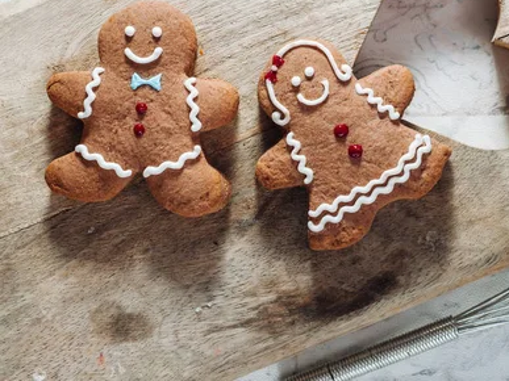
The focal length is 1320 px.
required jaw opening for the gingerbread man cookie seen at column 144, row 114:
77 mm
